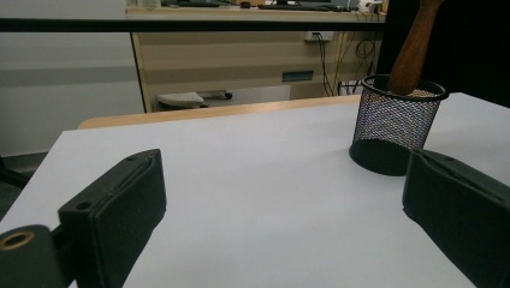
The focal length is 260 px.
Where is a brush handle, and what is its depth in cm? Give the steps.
Pixel: (405, 72)
Endpoints: (404, 42), (425, 49)
Size in pixels = √((425 - 404)² + (49 - 42)²) = 22 px
Actual size ≈ 2.4 cm
Distance from the camera = focal length · actual size / size in pixels = 260 · 2.4 / 22 = 28.4 cm
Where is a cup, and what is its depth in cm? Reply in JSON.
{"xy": [396, 117], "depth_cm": 27.4}
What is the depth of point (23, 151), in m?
1.241
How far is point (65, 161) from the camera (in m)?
0.306
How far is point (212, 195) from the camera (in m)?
0.264
